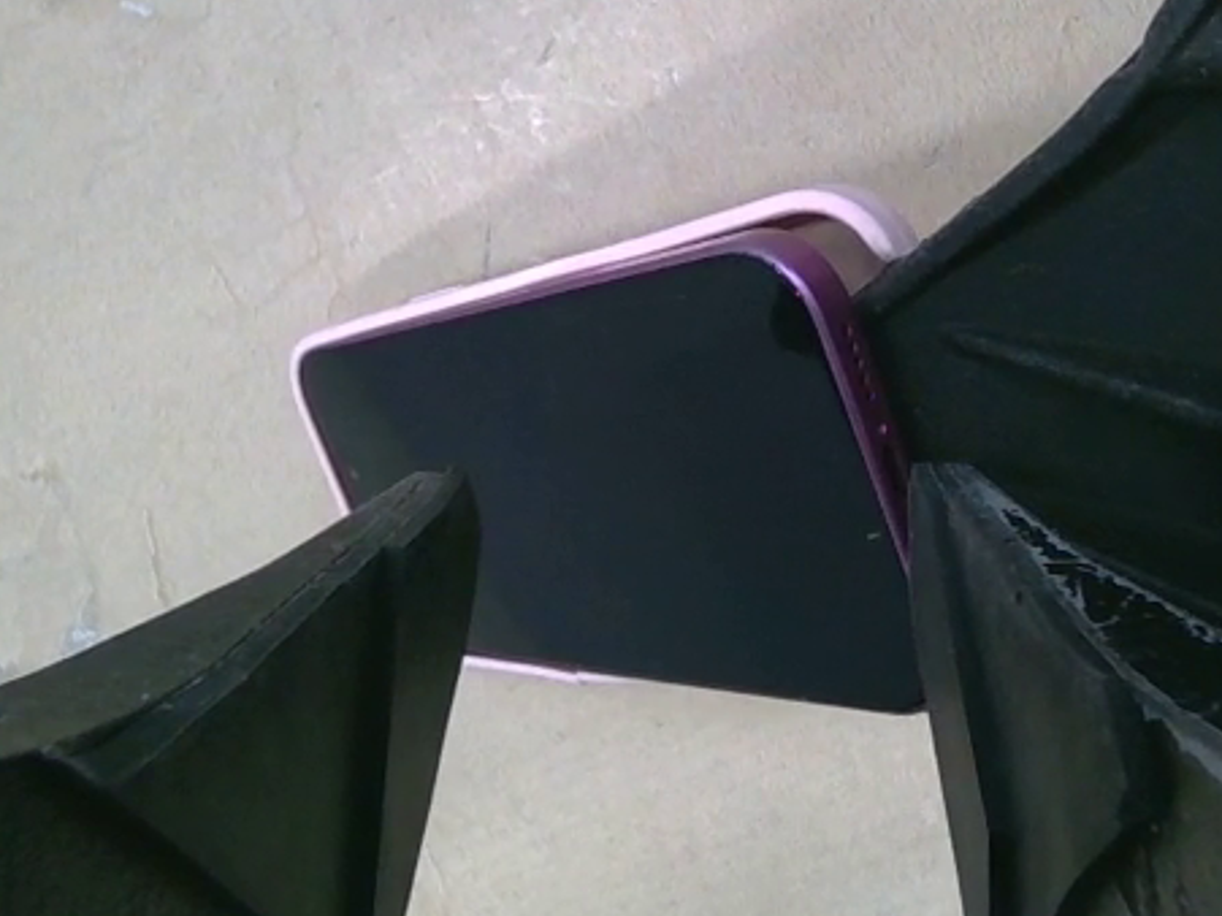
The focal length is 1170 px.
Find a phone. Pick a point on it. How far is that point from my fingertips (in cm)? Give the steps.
Where the fingertips would meet: at (695, 493), depth ≈ 14.8 cm
Phone: at (648, 399), depth ≈ 16.8 cm
Ahead = object depth − fingertip depth = 16.8 − 14.8 = 2.0 cm
Right of the fingertips ≈ -0.8 cm
Down from the fingertips ≈ -1.0 cm
Total distance = √(ahead² + right² + down²) = √(2.0² + (-0.8)² + (-1.0)²) = 2.4 cm
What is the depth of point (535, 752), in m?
0.258
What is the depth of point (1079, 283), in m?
0.135
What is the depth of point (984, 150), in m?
0.224
